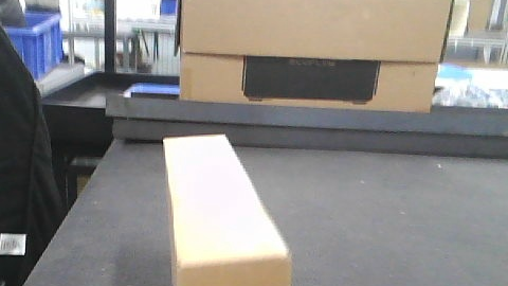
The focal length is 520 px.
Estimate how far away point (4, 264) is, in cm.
78.6
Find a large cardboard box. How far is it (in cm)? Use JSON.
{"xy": [272, 40], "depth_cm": 90.6}
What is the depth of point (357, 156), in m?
0.920
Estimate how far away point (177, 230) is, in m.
0.269
